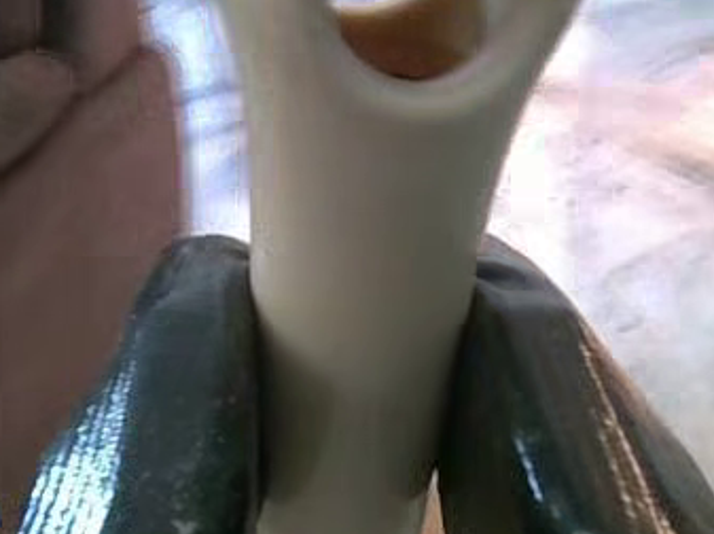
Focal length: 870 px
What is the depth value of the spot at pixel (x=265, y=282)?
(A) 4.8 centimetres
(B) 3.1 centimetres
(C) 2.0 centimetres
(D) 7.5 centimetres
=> (D) 7.5 centimetres
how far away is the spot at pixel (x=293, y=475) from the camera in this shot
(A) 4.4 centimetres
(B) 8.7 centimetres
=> (B) 8.7 centimetres
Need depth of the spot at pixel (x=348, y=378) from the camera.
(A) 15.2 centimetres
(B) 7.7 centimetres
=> (B) 7.7 centimetres
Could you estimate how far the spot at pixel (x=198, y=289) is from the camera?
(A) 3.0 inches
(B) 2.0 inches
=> (A) 3.0 inches
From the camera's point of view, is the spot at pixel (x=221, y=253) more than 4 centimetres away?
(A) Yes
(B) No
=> (A) Yes
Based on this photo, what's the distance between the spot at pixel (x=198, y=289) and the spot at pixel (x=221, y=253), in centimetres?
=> 0.7 centimetres
